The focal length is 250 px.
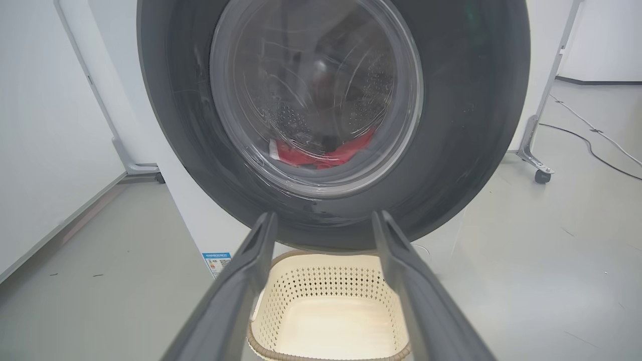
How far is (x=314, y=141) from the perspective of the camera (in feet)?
1.52

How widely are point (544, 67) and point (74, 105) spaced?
1.78 meters

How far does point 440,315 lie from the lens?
6.7cm

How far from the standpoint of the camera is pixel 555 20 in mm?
749

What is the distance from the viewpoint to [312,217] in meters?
0.42

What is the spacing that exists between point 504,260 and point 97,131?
1578 mm

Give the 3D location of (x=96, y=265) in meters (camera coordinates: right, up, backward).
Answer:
(-0.705, -0.234, -0.736)

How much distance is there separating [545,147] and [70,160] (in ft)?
6.89

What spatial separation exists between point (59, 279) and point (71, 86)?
727 millimetres

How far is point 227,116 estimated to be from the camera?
1.318 feet

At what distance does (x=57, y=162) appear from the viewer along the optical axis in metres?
0.85

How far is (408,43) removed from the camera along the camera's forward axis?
1.072 feet

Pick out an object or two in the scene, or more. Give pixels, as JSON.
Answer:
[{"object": "cable", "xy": [597, 157]}]

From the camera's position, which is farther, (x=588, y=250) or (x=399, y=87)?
(x=588, y=250)

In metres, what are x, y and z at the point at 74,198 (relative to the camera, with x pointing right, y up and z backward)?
(-0.981, -0.029, -0.932)

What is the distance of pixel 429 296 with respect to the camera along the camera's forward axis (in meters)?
0.07

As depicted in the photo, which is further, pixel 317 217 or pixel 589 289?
pixel 589 289
